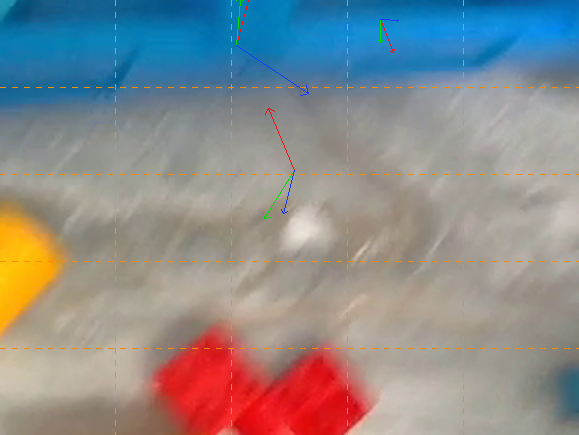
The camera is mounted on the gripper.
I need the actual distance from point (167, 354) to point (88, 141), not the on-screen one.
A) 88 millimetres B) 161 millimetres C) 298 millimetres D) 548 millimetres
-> A) 88 millimetres
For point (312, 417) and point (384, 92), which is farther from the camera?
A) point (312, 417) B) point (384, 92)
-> B) point (384, 92)
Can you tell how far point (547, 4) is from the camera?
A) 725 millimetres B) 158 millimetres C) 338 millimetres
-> C) 338 millimetres
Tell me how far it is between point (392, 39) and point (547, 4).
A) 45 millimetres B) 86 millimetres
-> B) 86 millimetres
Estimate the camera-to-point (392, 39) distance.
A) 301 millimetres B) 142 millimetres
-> A) 301 millimetres
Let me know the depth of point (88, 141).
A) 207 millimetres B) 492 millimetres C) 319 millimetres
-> C) 319 millimetres
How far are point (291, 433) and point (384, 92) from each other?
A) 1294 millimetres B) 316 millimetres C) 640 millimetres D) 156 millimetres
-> D) 156 millimetres
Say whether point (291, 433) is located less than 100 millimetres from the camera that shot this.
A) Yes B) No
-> B) No
